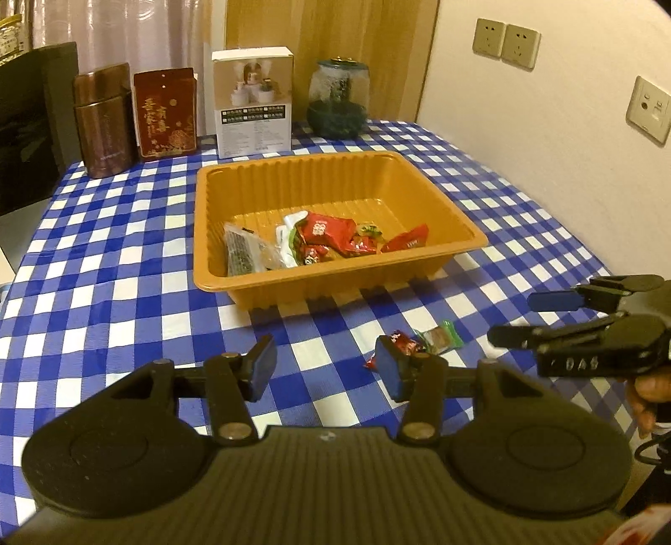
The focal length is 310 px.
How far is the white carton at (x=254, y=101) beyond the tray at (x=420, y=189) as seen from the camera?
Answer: 9.3 cm
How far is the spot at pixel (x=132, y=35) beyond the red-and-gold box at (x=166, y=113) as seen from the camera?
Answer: 43.7 cm
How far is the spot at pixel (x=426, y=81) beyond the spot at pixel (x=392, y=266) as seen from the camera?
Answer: 41.8 cm
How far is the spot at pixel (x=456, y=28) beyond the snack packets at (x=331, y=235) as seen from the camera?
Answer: 20.8 cm
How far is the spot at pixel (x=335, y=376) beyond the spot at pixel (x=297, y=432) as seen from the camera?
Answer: 18.0 cm
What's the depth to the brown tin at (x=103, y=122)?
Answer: 37.9 cm
